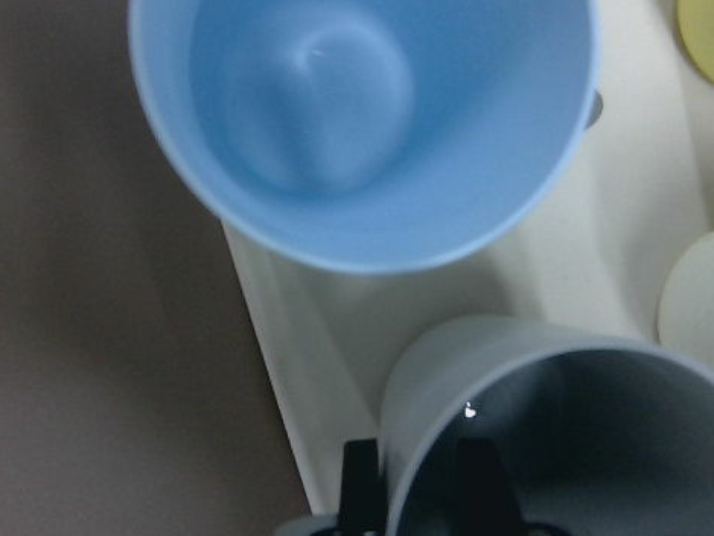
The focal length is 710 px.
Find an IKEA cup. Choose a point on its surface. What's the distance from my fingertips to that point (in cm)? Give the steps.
Where the fingertips would meet: at (419, 484), depth ≈ 16.0 cm
IKEA cup: at (366, 37), depth ≈ 18.6 cm
Ahead = object depth - fingertip depth = 18.6 - 16.0 = 2.6 cm
Right of the fingertips ≈ -1.2 cm
Down from the fingertips ≈ -10.9 cm
Distance = √(ahead² + right² + down²) = √(2.6² + (-1.2)² + (-10.9)²) = 11.3 cm
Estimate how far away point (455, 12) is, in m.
0.153
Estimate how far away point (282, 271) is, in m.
0.194
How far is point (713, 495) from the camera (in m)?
0.145
